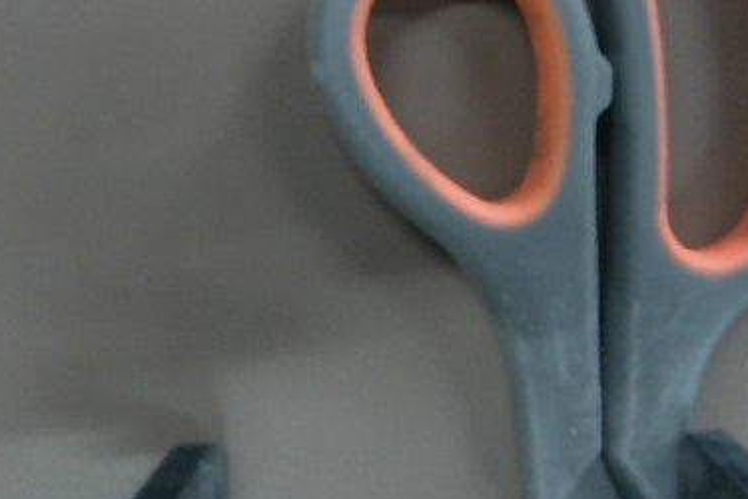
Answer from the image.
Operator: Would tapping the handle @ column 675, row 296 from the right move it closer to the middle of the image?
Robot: yes
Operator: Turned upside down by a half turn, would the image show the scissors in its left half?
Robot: yes
